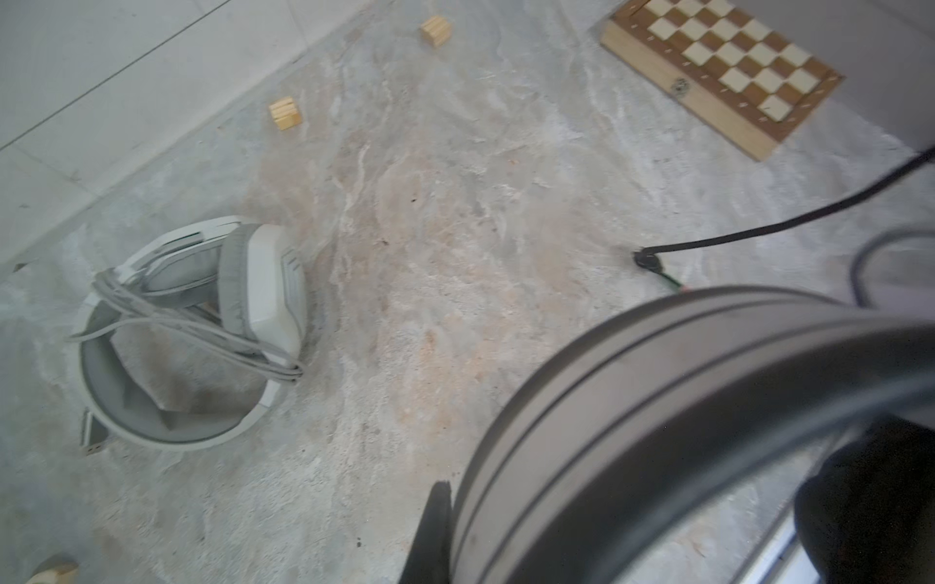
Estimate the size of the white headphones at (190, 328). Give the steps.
Real size ≈ 17.2 cm
Edge pixels: (149, 244), (242, 431)
Apparent size = √((242 − 149)² + (431 − 244)²) = 209 px
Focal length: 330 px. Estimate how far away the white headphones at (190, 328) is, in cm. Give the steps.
Distance from the camera = focal length × real size ÷ apparent size = 330 × 17.2 ÷ 209 = 27.2 cm
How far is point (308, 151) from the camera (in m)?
0.407
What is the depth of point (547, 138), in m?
0.398
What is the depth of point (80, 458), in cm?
32.2
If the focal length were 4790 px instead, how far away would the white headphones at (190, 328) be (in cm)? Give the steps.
Distance from the camera = focal length × real size ÷ apparent size = 4790 × 17.2 ÷ 209 = 394.2 cm
